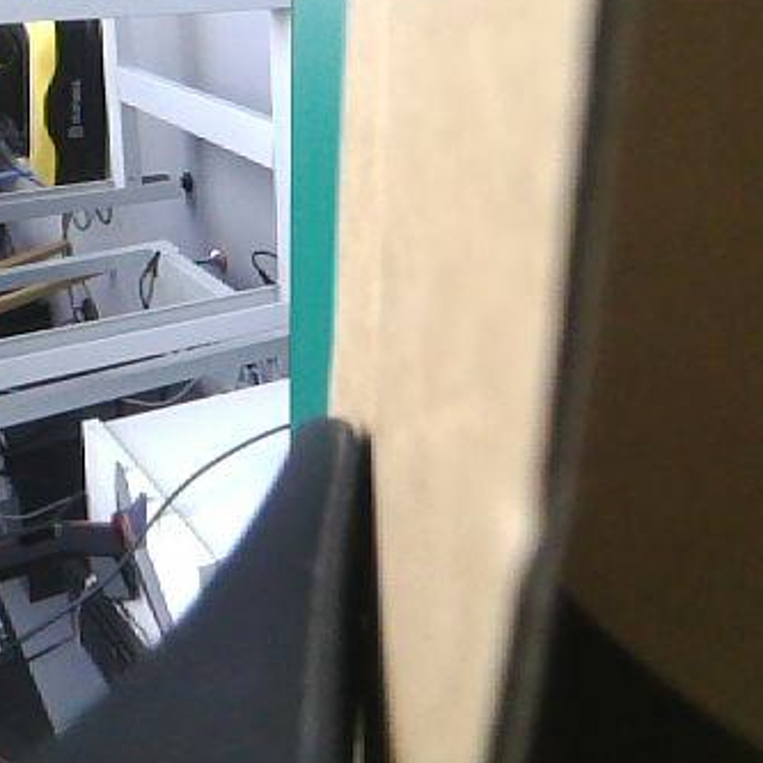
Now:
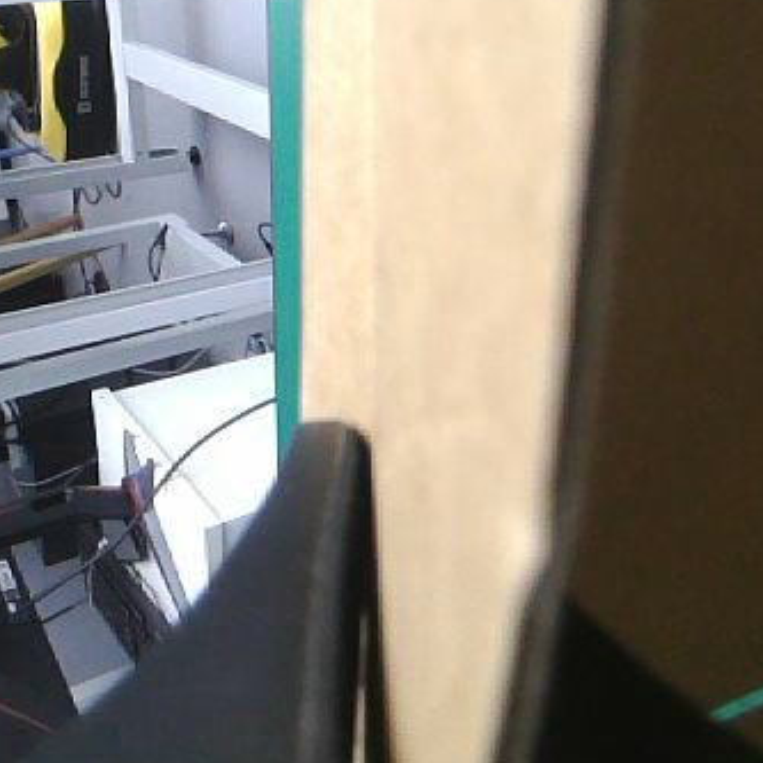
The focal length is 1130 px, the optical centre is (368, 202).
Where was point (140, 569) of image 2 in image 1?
[130, 608]
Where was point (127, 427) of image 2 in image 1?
[118, 459]
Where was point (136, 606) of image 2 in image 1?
[126, 646]
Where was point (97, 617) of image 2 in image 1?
[84, 657]
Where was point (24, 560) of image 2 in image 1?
[9, 597]
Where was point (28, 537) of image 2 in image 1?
[14, 574]
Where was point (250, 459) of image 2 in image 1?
[244, 496]
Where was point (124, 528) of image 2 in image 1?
[115, 565]
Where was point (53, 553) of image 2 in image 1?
[40, 590]
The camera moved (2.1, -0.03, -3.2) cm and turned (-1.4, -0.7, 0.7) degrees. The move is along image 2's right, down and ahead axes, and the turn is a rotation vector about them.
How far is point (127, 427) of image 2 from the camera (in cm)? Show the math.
In image 1: (118, 459)
Lens distortion: small
Without the rotation = (118, 459) rotated by (1.4, 0.7, -0.7) degrees = (137, 432)
Disparity in x = 137 - 127 = 10 px
Pixels from centre = 137 - 368 = -231 px
Depth = (focal length * move right - pixels from centre * move ahead) / disparity = (1130 * 2.1 - (-231) * (-3.2)) / 10 = (2373 - 739.2) / 10 = 1633.8 / 10 = 163.4 cm
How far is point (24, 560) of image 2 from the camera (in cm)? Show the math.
In image 1: (9, 597)
Lens distortion: small
Without the rotation = (9, 597) rotated by (1.4, 0.7, -0.7) degrees = (32, 569)
Disparity in y = 569 - 560 = 9 px, too small to triangulate
Estimated depth ~ 159.3 cm
